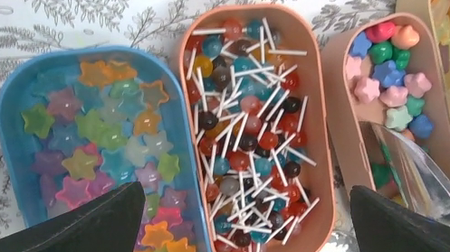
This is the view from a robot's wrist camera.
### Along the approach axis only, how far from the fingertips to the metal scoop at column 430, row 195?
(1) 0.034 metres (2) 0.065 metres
(2)

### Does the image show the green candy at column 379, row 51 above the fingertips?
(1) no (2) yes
(2)

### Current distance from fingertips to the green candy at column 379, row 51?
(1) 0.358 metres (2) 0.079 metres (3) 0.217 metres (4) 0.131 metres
(3)

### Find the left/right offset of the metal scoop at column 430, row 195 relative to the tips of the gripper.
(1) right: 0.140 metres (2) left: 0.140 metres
(1)

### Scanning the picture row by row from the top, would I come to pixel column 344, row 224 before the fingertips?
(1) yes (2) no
(2)

